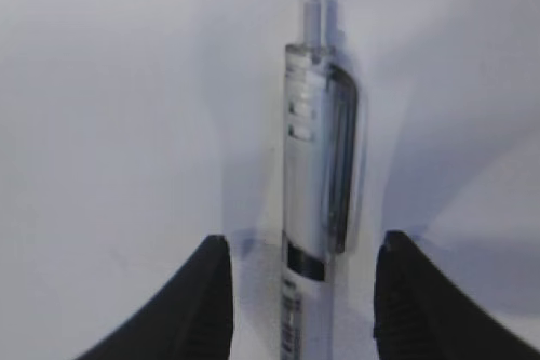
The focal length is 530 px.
[INFO] gripper lateral delta to the pen at (314, 212) (cm): right by 0.3
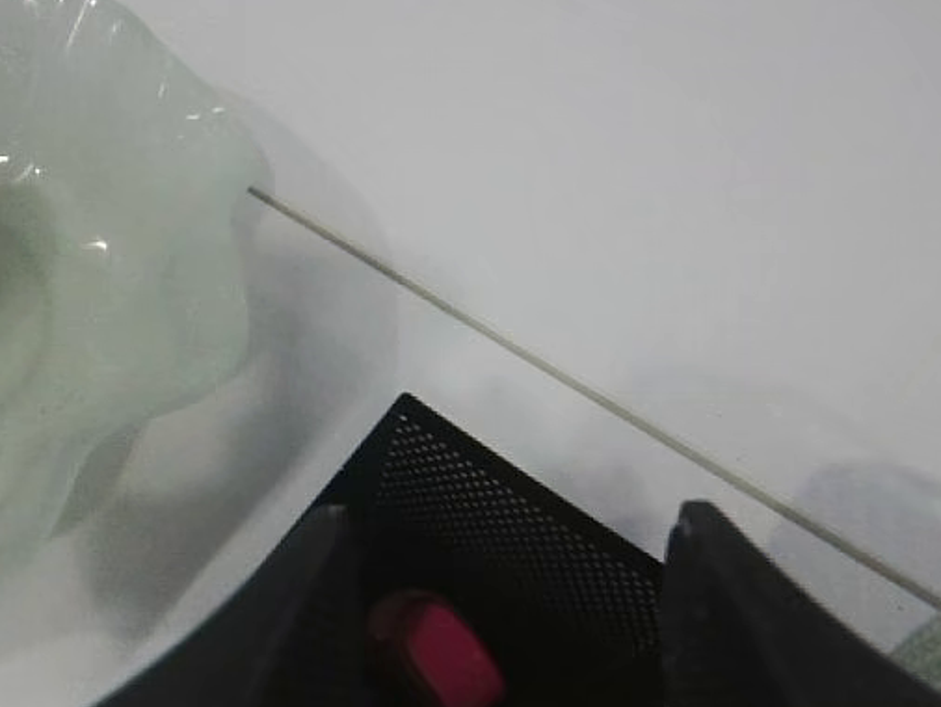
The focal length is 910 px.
[INFO] gripper lateral delta to the pen holder at (551, 570) (cm): right by 1.0
